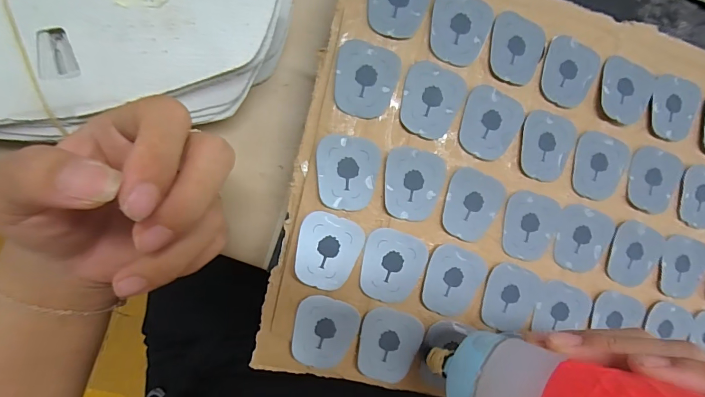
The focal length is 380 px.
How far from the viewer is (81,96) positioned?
177 mm

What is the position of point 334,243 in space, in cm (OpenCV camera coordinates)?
(-0.9, 2.4, 20.3)

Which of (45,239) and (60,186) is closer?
(60,186)

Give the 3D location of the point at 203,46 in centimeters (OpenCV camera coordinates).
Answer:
(-7.1, -7.2, 18.1)

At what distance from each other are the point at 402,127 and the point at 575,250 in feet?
0.425

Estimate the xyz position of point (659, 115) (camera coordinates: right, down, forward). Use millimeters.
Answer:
(187, -51, 232)

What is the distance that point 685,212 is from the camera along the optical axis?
0.787 feet

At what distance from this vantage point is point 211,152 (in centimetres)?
15.0

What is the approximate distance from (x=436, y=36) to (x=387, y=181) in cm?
8.4

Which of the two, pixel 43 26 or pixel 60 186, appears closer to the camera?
pixel 60 186

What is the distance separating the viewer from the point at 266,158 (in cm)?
22.5

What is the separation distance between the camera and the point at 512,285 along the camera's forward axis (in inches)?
8.75

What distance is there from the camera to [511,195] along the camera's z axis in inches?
8.58

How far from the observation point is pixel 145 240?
0.460 ft

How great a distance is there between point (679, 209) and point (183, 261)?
0.945 ft

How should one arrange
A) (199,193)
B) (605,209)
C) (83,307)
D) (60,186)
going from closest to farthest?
(60,186) → (199,193) → (83,307) → (605,209)

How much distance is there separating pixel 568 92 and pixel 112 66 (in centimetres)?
24.1

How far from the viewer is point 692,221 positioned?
0.241 metres

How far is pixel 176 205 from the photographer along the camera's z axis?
0.458 ft

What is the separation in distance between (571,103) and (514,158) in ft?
0.158

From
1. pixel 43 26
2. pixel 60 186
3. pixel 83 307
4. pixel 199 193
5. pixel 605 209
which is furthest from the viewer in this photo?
pixel 605 209

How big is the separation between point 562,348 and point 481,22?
169 mm

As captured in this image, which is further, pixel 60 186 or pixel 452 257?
pixel 452 257
